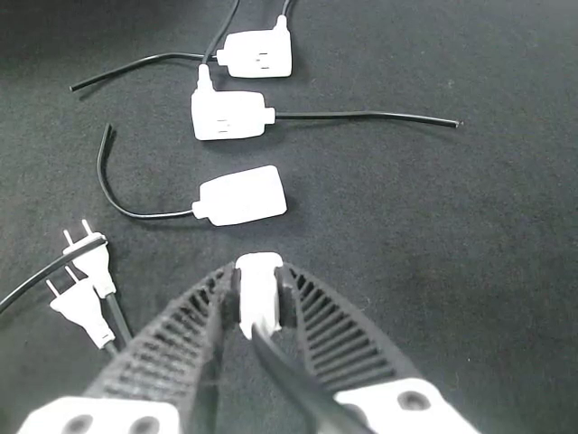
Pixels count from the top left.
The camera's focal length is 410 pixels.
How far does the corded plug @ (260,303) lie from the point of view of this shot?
124 millimeters
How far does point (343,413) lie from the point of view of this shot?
76 millimeters
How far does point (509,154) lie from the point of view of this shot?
262 millimeters
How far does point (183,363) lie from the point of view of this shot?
91 millimeters
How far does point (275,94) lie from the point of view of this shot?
299 millimeters
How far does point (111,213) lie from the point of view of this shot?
265 millimeters
